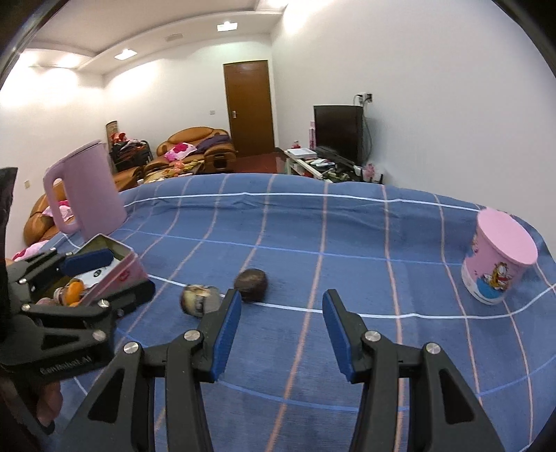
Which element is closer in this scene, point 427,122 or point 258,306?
point 258,306

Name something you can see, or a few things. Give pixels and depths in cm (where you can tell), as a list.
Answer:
- handle (50, 196)
- orange fruit (75, 290)
- blue checked tablecloth (348, 243): 27.7 cm
- pink cartoon-printed paper tub (497, 257)

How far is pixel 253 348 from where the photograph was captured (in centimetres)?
16.9

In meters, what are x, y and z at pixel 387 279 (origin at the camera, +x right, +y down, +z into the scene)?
(0.123, 0.046, 0.221)

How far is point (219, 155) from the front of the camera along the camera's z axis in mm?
3029

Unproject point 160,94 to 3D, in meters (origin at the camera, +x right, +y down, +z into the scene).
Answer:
(-2.342, -2.807, 2.930)

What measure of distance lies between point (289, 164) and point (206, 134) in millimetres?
2063

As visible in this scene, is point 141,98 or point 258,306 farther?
point 141,98

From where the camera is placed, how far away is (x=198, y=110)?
11.057 feet

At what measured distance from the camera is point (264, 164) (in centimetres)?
355.2

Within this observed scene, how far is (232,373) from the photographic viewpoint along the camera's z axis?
0.15 metres

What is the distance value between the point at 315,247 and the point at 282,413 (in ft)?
0.68

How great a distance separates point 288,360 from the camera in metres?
0.16

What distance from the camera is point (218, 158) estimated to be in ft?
9.96

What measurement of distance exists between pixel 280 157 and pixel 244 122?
42.17 inches

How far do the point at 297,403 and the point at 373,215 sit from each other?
245 mm

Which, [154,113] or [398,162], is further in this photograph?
[154,113]

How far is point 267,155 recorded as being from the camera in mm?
4167
